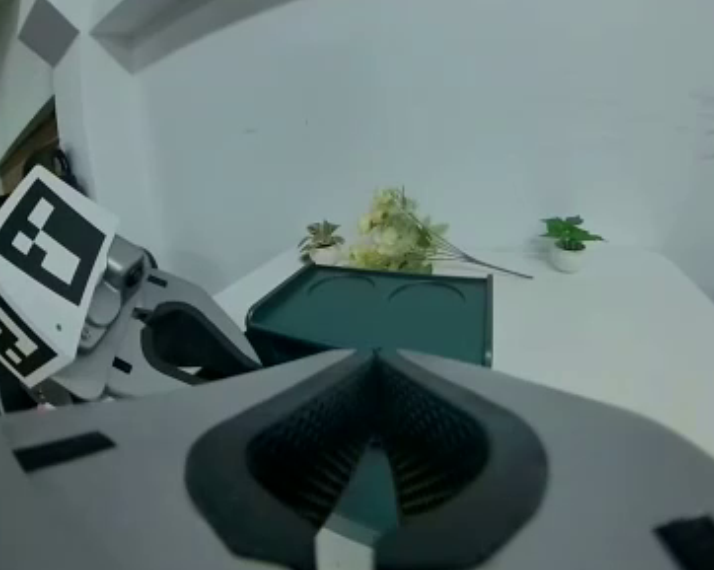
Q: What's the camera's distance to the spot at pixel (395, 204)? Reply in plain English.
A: Its depth is about 539mm.
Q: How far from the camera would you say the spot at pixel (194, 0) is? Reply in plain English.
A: 539mm.
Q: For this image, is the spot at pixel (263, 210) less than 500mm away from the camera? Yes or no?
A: no
